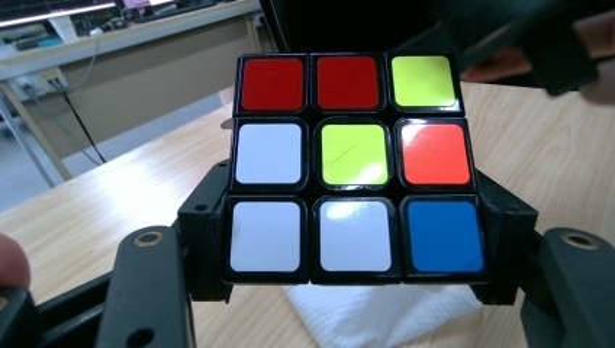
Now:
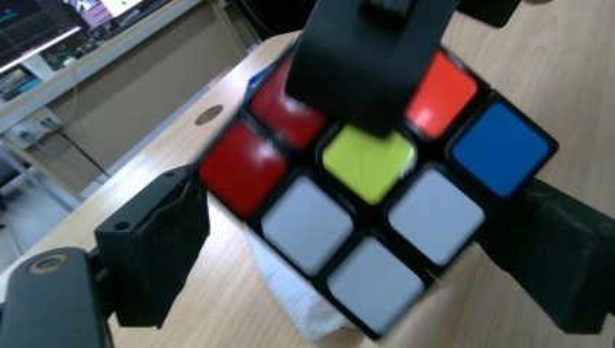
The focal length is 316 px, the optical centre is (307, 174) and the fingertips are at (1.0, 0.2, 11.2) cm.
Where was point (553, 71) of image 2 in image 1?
[565, 171]
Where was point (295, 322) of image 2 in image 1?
[316, 334]
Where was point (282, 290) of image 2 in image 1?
[306, 301]
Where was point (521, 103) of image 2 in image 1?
[535, 191]
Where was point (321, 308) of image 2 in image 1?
[350, 324]
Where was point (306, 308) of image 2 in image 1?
[334, 321]
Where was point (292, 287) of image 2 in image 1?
[318, 300]
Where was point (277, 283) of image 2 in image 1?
[303, 295]
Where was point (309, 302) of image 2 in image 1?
[339, 316]
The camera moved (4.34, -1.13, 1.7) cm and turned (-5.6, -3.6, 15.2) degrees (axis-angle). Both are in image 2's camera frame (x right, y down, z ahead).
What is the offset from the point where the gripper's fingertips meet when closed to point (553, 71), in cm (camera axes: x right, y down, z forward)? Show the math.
Match in image 1: (565, 171)
Lens distortion: small
Without the rotation = (565, 171) rotated by (5.6, 3.6, -15.2) degrees = (590, 64)
Disparity in x = 590 - 553 = 37 px
Pixels from centre = 590 - 307 = 283 px
Depth = (focal length * move right - pixels from centre * move ahead) / disparity = (316 * 4.34 - 283 * 1.7) / 37 = (1371.44 - 481.1) / 37 = 890.34 / 37 = 24.1 cm
Right of the camera ~ 19.0 cm
Down from the camera ~ -7.9 cm
Offset = (right, down, depth) - fingertips = (19.0, -7.9, 24.1) - (1.0, 0.2, 11.2) = (18.0, -8.1, 12.9) cm
If I closed now, would that point be between the fingertips? no
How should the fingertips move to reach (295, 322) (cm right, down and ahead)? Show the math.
Match in image 1: (316, 334)
Lens distortion: small
Without the rotation = (316, 334) rotated by (5.6, 3.6, -15.2) degrees = (371, 288)
Disparity in x = 371 - 295 = 76 px
Pixels from centre = 371 - 307 = 64 px
Depth = (focal length * move right - pixels from centre * move ahead) / disparity = (316 * 4.34 - 64 * 1.7) / 76 = (1371.44 - 108.8) / 76 = 1262.64 / 76 = 16.6 cm
Right of the camera = (x - centre x) * depth / focal length = (295 - 307) * 16.6 / 316 = -0.6 cm
Down from the camera = (y - centre y) * depth / focal length = (322 - 174) * 16.6 / 316 = 7.8 cm
Offset = (right, down, depth) - fingertips = (-0.6, 7.8, 16.6) - (1.0, 0.2, 11.2) = (-1.6, 7.6, 5.4) cm
If I closed now, would that point be between the fingertips? no
